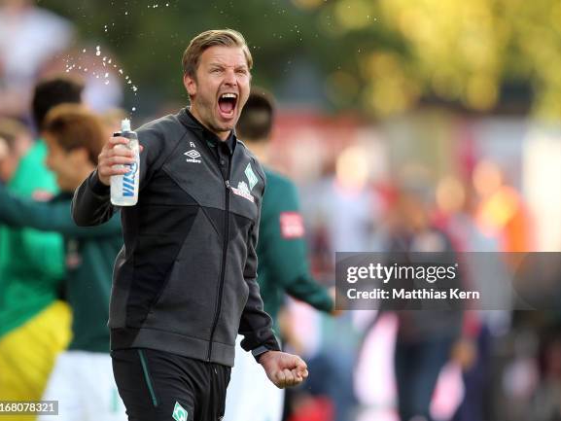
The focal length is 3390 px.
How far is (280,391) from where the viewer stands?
18312 millimetres

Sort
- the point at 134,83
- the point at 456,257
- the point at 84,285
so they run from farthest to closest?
1. the point at 134,83
2. the point at 456,257
3. the point at 84,285

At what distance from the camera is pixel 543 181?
178ft

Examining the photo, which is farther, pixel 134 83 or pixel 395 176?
pixel 395 176

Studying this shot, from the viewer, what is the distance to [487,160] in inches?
2072

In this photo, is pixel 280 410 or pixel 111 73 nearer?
pixel 280 410

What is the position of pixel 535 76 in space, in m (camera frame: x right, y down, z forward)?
(3.22, -1.70, 42.81)

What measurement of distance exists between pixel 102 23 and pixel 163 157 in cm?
787

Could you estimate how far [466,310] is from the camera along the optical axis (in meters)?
23.5

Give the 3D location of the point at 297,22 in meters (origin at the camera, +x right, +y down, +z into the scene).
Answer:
(0.14, -1.63, 29.47)

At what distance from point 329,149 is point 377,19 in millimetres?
11417

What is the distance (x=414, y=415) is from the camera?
2534 cm

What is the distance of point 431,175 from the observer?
4278 cm

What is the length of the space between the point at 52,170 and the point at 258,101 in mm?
1528

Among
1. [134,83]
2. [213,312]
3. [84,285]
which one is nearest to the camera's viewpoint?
[213,312]

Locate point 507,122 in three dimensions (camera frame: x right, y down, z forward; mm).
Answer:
(3847, -1486, 57530)

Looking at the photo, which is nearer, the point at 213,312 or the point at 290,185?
the point at 213,312

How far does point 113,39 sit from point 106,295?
12.4 feet

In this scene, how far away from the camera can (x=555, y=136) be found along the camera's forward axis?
157ft

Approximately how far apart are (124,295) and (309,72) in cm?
3005

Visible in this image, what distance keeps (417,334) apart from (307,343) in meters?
0.88

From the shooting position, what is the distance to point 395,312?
24.5m

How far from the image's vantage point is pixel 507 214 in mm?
32437
